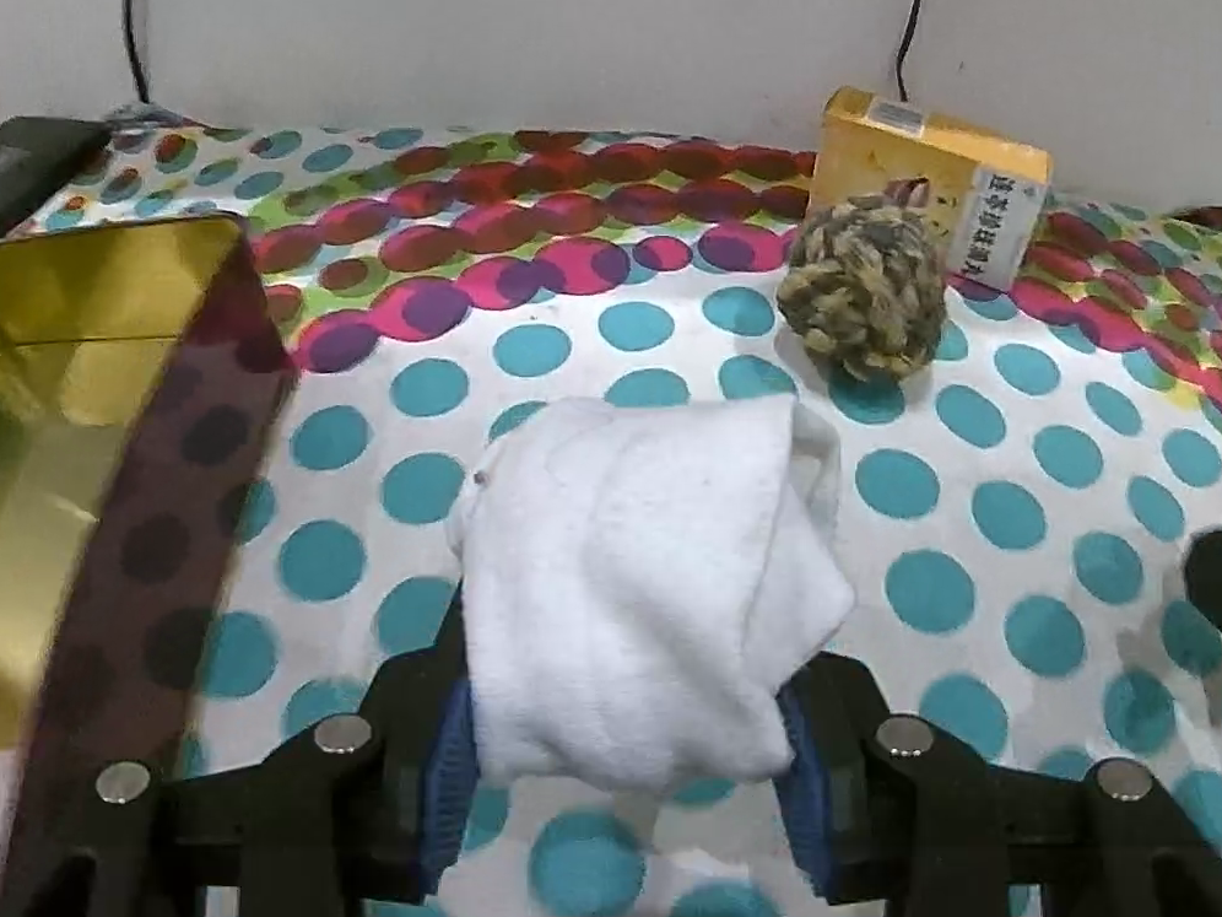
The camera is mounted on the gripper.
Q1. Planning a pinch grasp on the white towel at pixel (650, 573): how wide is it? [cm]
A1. ~4.9 cm

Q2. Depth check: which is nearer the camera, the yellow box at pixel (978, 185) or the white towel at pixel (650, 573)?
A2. the white towel

